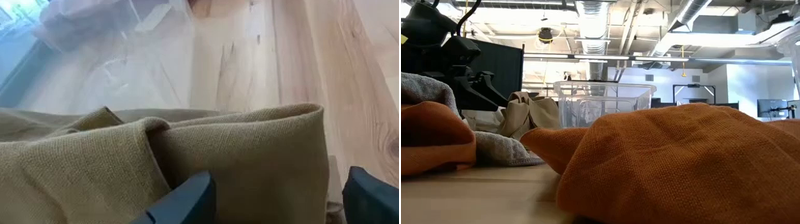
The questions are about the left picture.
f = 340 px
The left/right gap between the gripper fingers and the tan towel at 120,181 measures 0.056 m to the left.
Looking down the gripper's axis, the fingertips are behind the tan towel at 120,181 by 0.009 m.
